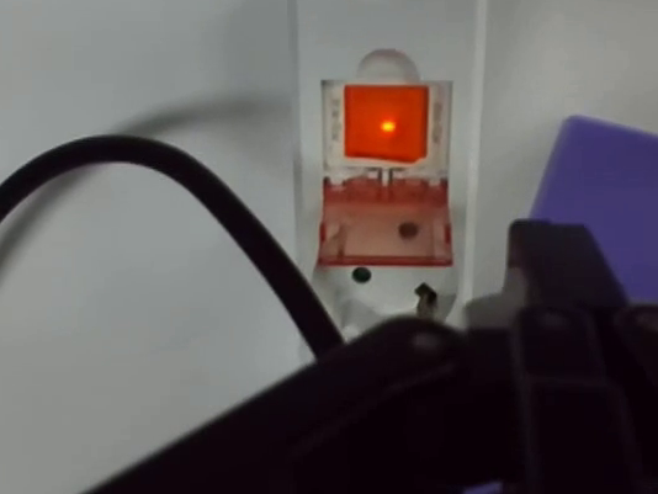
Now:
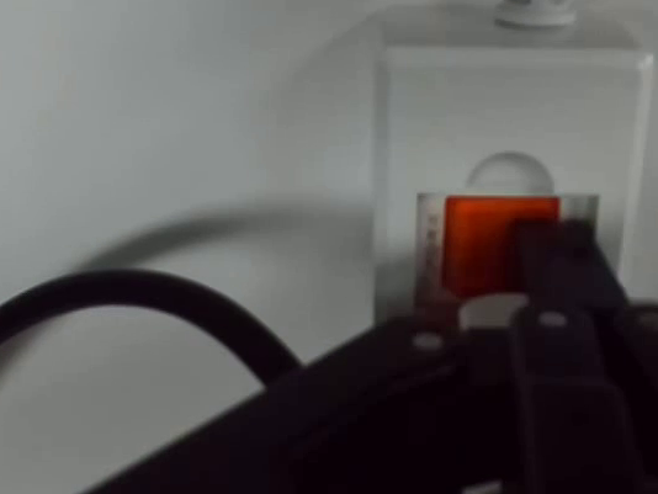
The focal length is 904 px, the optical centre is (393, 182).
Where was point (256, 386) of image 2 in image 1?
[219, 257]
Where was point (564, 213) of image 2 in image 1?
[432, 98]
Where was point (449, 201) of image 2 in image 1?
[346, 88]
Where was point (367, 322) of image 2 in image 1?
[303, 202]
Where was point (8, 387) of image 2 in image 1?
[23, 262]
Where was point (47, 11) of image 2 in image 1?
out of view
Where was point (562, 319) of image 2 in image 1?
on the gripper
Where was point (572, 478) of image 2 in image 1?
on the gripper
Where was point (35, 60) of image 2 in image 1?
out of view
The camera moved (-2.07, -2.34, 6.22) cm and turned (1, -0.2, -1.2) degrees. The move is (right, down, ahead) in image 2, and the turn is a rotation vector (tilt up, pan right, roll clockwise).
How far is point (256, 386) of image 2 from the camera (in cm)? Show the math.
Same point in image 1: (219, 257)
Lens distortion: small
Without the rotation = (219, 257) rotated by (-1, 0.2, 1.2) degrees = (220, 269)
Disparity in y = 269 − 386 = -117 px
Pixels from centre = 269 − 182 = 87 px
Depth = (focal length × move down − pixels from centre × move ahead) ÷ disparity = (904 × (-2.34) − 87 × 6.22) ÷ (-117) = (-2115.36 − 541.14) ÷ (-117) = -2656.5 ÷ (-117) = 22.7 cm
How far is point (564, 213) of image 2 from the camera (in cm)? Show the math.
Same point in image 1: (432, 98)
Lens distortion: small
Without the rotation = (432, 98) rotated by (-1, 0.2, 1.2) degrees = (437, 115)
Disparity in x = 437 − 564 = -127 px
Pixels from centre = 437 − 393 = 44 px
Depth = (focal length × move right − pixels from centre × move ahead) ÷ disparity = (904 × (-2.07) − 44 × 6.22) ÷ (-127) = (-1871.28 − 273.68) ÷ (-127) = -2144.96 ÷ (-127) = 16.9 cm
